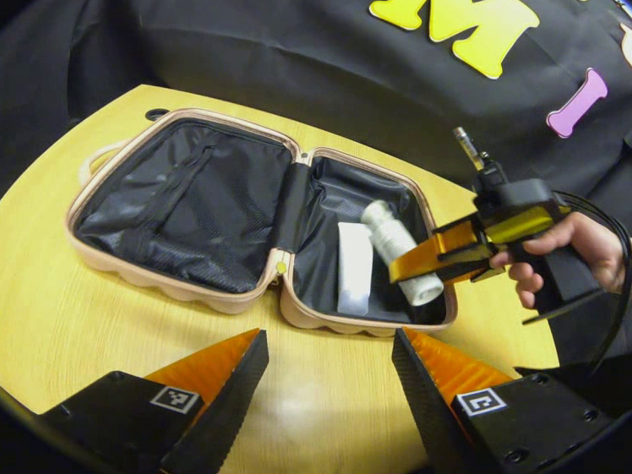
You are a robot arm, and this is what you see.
nearer the camera, pixel x=453, y=211 or the open suitcase at x=256, y=219: open suitcase at x=256, y=219
pixel x=361, y=61/pixel x=221, y=138 closer to camera: pixel x=221, y=138
pixel x=151, y=127 observed depth (cm): 28.4
which farther pixel x=448, y=196 vs pixel x=191, y=316: pixel x=448, y=196
